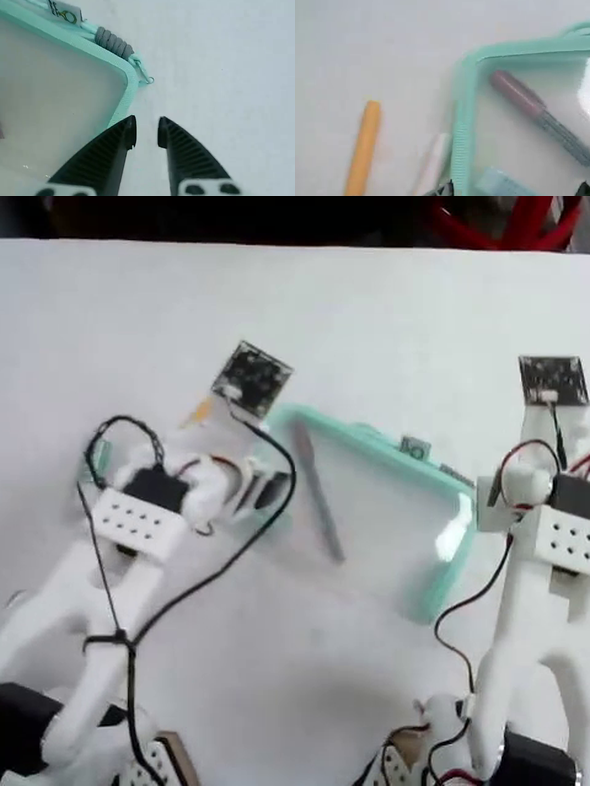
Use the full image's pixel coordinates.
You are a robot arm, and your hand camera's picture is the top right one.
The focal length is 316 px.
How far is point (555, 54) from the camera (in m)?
0.209
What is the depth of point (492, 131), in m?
0.210
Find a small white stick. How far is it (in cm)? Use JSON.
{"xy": [431, 165], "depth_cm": 20.8}
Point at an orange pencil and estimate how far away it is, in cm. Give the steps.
Location: (357, 176)
Edge pixels: (343, 190), (363, 195)
Size in pixels = √((363 - 343)² + (195 - 190)²) = 21 px
Actual size ≈ 1.3 cm
Depth = focal length × actual size / size in pixels = 316 × 1.3 / 21 = 19.6 cm
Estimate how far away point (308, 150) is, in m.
0.228
